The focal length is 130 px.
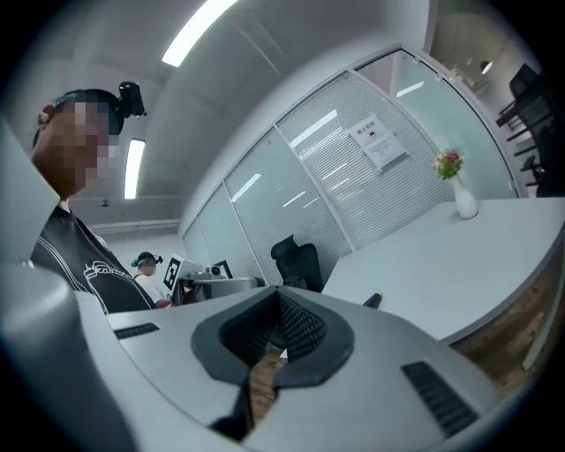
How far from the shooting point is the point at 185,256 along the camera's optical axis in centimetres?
301.3

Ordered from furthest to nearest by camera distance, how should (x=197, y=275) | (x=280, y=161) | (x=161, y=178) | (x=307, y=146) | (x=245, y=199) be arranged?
(x=161, y=178) → (x=245, y=199) → (x=280, y=161) → (x=307, y=146) → (x=197, y=275)

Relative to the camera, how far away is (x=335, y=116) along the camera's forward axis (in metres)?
1.087

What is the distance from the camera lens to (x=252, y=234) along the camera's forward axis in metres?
1.739

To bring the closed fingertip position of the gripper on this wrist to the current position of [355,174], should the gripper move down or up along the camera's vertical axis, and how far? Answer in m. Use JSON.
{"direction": "up", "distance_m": 0.493}

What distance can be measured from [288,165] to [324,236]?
2.780 feet

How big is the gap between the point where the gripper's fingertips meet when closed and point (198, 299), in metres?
0.169

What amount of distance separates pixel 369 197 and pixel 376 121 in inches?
28.87

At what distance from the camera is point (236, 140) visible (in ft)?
5.912

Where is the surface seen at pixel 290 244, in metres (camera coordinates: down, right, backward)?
(0.202, 0.085, -1.234)

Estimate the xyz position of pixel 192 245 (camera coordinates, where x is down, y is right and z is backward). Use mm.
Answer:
(521, -2059, -2743)

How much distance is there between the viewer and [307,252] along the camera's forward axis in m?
1.209

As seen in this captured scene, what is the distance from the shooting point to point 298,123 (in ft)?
4.226

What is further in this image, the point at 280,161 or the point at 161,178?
the point at 161,178

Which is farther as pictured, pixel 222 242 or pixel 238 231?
pixel 222 242

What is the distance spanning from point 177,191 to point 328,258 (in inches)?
157.53

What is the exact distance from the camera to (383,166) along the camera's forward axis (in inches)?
36.82

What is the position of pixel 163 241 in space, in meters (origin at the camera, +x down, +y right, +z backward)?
(0.474, -3.097, -2.818)

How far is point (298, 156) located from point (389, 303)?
55.40 inches

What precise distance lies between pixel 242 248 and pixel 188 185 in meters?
2.197

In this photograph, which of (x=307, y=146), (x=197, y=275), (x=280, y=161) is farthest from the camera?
(x=280, y=161)

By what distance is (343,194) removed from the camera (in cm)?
113.9

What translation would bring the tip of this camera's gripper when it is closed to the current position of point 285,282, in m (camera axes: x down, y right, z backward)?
(0.526, 0.044, -1.127)

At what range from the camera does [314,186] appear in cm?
127.4

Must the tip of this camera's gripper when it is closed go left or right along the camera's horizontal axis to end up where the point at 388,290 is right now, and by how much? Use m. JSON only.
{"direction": "right", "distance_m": 0.398}

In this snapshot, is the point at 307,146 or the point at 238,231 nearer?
the point at 307,146

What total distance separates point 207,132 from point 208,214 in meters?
1.701
